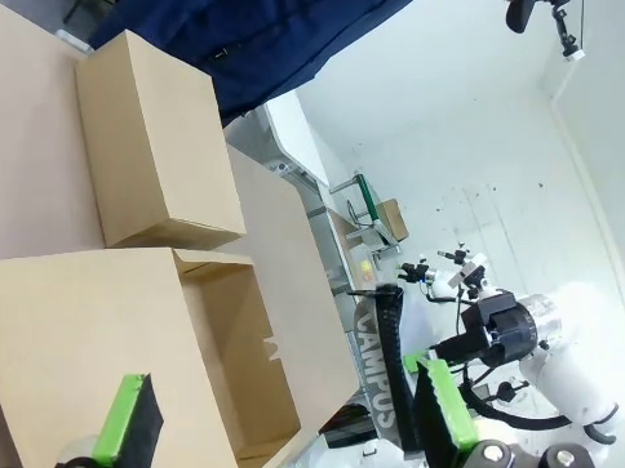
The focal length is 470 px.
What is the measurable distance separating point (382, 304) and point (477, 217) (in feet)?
10.58

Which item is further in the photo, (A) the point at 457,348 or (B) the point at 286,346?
(B) the point at 286,346

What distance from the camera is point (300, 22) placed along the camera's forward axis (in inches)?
28.40

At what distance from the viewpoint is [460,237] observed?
352.9 cm

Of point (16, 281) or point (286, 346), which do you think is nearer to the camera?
point (16, 281)

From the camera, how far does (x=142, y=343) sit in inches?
13.73

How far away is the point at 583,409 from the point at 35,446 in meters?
0.66

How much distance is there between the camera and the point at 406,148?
3.75 meters

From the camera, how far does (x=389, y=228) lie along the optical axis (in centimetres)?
260.6

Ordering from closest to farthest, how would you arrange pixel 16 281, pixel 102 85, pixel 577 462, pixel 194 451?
pixel 577 462 → pixel 16 281 → pixel 194 451 → pixel 102 85

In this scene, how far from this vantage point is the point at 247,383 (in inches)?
22.86

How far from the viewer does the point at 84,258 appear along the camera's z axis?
33.1 centimetres

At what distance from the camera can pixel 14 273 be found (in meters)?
0.27

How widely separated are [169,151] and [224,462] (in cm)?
31.5

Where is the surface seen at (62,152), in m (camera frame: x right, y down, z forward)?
(-0.256, -0.086, 0.431)

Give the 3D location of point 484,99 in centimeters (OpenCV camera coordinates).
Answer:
(144.1, -111.5, 362.1)

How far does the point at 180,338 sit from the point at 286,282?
0.56m

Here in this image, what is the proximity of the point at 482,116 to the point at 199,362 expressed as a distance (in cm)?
375.9

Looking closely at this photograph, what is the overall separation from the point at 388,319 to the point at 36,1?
1.85 meters

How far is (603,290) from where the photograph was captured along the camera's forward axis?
10.303ft

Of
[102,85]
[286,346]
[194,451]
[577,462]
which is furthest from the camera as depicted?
[286,346]

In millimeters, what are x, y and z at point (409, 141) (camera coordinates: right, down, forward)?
(804, -762, 3748)

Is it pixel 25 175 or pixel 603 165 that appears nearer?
pixel 25 175
